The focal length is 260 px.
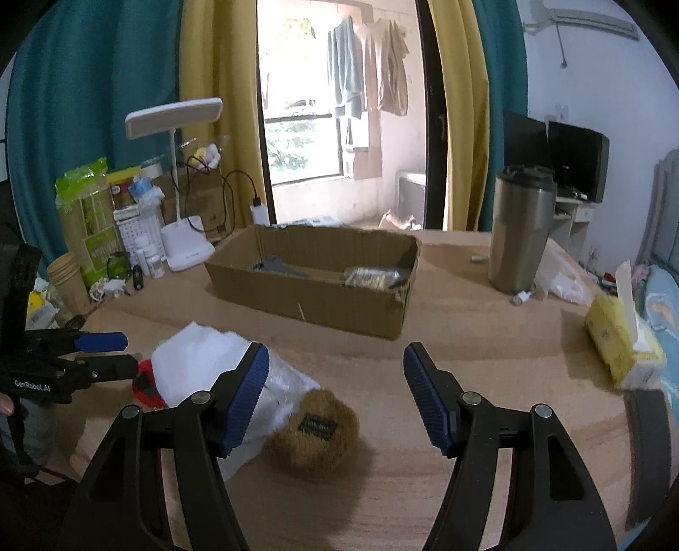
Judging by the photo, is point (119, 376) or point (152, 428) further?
point (119, 376)

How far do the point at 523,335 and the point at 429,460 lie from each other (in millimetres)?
184

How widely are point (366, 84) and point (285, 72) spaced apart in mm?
723

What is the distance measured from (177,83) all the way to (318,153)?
190.7 centimetres

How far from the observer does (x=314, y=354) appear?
0.846 ft

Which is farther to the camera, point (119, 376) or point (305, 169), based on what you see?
point (305, 169)

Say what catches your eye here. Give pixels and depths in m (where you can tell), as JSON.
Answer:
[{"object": "brown fuzzy ball", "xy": [314, 432], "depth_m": 0.152}, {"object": "white desk lamp", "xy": [186, 244], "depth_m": 0.467}, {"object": "yellow tissue pack", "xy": [620, 343]}, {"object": "low cardboard box", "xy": [314, 276]}, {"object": "steel tumbler", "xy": [520, 233], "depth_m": 0.261}]

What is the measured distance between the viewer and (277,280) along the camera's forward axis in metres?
0.27

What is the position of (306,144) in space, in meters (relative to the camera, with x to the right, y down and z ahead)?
(-0.266, -1.230, 2.196)

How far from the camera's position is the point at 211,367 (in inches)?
7.99

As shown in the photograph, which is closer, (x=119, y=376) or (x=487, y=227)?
(x=119, y=376)

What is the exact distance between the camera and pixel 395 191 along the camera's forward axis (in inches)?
101.24

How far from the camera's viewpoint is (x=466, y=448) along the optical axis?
0.05 metres

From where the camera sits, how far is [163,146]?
55.9 cm

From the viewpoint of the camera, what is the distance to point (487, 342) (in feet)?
0.79

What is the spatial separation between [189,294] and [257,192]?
1.213 feet

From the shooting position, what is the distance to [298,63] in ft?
5.01

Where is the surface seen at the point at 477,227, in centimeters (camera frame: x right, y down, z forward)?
(59.6, -20.7, 97.0)
